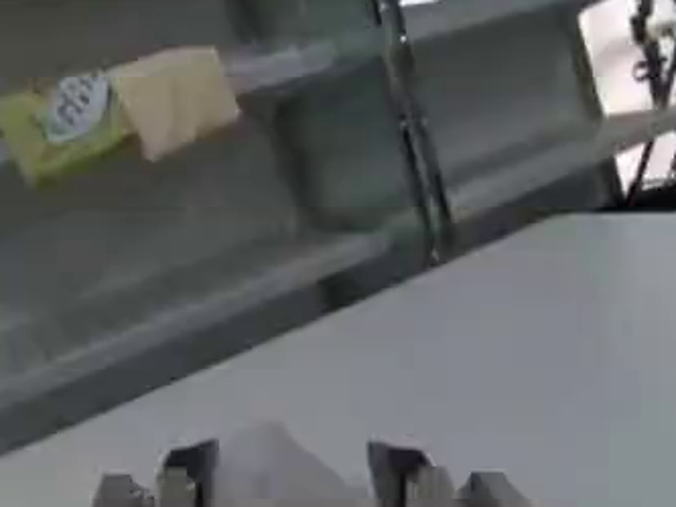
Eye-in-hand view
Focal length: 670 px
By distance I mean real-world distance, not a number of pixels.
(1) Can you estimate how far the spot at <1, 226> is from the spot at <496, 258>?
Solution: 103.1 cm.
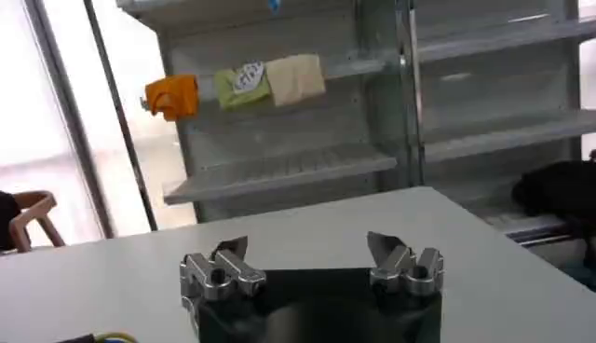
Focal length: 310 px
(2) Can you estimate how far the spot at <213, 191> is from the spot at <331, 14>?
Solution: 95.0 cm.
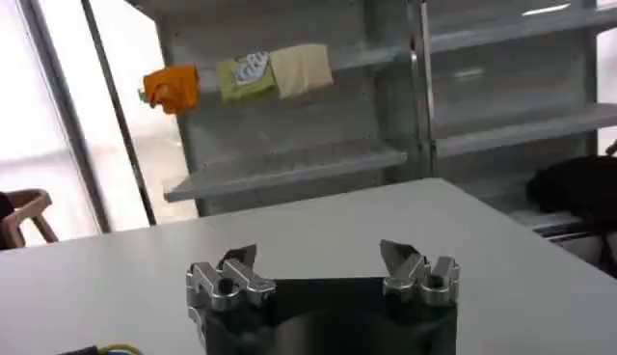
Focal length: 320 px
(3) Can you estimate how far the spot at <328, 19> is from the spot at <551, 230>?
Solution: 122.6 cm.
